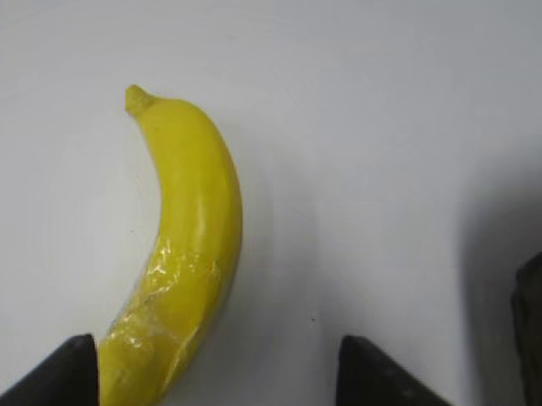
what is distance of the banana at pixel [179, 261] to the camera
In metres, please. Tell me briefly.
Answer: It's roughly 0.201 m from the lens.
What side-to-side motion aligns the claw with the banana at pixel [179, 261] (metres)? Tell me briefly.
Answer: I'd say 0.015 m left.
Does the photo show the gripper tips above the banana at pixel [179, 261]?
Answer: No.
